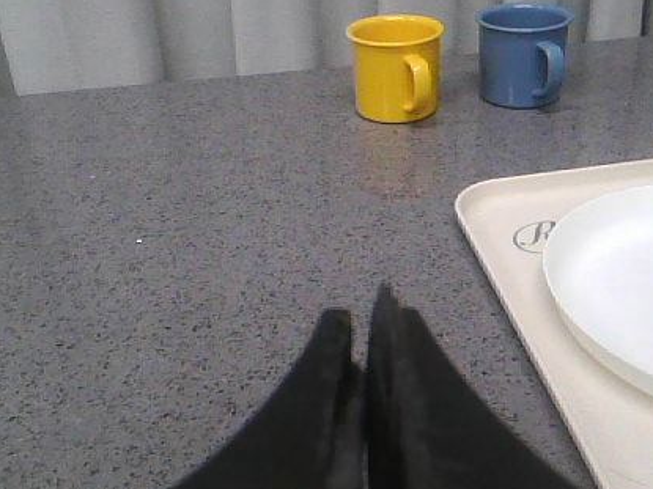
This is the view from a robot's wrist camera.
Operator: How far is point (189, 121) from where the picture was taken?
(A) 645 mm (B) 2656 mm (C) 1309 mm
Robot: (A)
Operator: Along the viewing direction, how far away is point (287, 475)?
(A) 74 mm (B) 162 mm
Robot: (A)
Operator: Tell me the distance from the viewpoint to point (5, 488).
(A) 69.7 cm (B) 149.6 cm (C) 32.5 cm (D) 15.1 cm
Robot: (C)
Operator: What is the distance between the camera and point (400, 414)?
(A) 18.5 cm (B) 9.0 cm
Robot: (B)
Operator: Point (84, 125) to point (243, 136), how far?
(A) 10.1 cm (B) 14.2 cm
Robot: (B)
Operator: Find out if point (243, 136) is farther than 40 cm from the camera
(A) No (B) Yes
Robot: (B)
